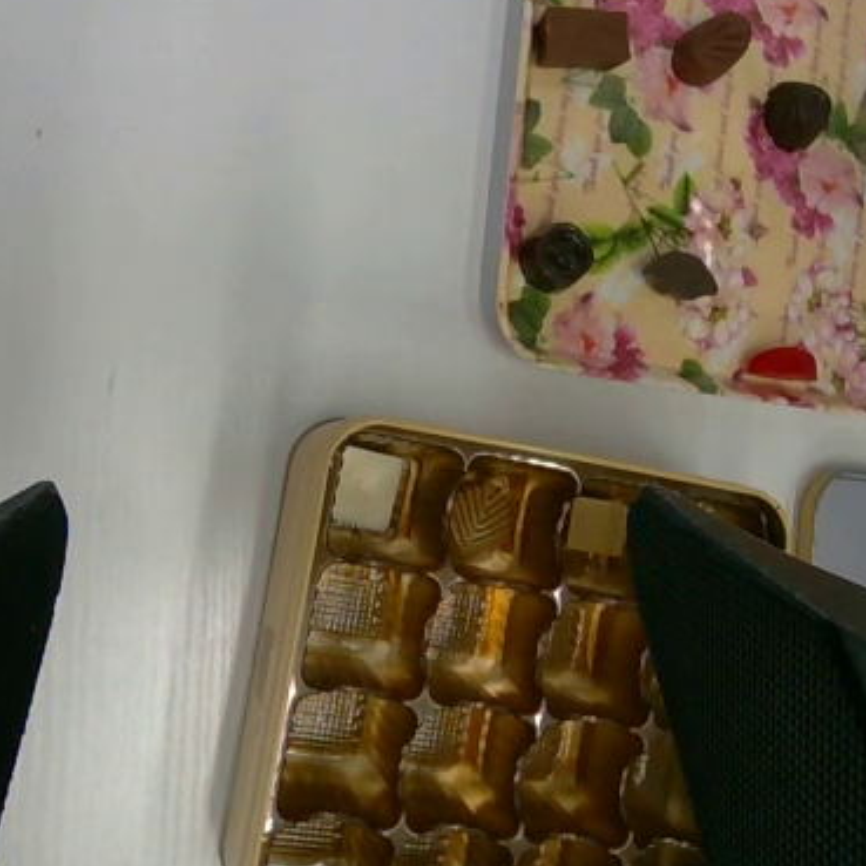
Q: Of the right or left border of the picture, which does the flowered tray near 824,261 sit away from?
A: Left
Q: For the flowered tray near 824,261 to come early in a sideways sweep across the picture, which side should the sweep start on, left or right?
A: Right
